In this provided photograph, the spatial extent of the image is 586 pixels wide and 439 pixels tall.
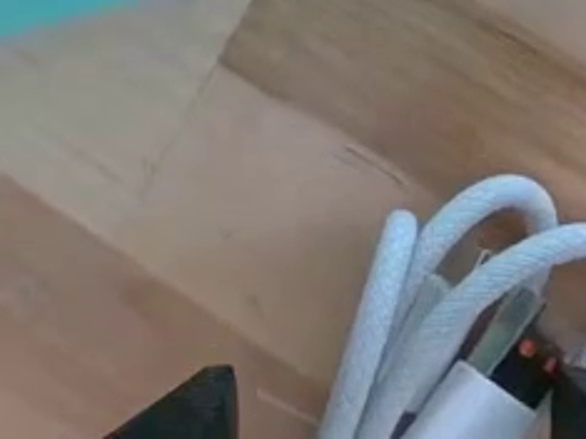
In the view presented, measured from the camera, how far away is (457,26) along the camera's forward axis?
0.108 m

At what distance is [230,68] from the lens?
0.115 metres

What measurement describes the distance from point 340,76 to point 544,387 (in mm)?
50

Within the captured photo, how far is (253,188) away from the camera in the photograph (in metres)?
0.116

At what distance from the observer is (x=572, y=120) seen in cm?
10.6

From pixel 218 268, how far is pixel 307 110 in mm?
26

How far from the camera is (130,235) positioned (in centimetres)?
12.0

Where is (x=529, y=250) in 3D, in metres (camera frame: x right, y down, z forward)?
(0.030, 0.004, 0.102)

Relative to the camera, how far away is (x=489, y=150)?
0.108 m

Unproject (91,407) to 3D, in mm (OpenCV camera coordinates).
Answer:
(-31, 29, 124)

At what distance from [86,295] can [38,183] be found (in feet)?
0.059

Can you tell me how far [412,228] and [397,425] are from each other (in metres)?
0.028

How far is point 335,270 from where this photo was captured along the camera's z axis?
0.114 meters

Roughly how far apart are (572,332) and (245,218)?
48mm

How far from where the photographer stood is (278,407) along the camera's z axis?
0.118 metres

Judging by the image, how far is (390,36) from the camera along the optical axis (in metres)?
0.110

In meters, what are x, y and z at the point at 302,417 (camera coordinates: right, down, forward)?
(0.002, 0.029, 0.118)

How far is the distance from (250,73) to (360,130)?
0.68 inches

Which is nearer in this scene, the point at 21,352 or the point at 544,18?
the point at 544,18
